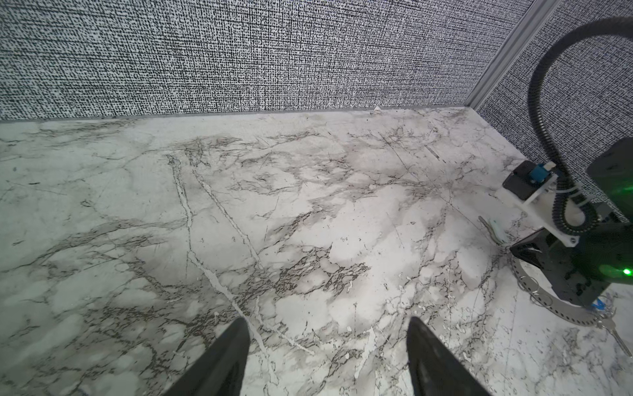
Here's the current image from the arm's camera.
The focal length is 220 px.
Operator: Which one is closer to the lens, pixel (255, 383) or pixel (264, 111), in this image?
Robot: pixel (255, 383)
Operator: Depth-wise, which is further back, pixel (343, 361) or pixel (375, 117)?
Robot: pixel (375, 117)
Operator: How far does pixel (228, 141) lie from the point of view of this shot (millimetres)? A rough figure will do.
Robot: ~360 mm
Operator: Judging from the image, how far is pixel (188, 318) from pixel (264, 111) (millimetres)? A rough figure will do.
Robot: ~368 mm
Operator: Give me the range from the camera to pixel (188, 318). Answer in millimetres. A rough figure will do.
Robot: ~215 mm
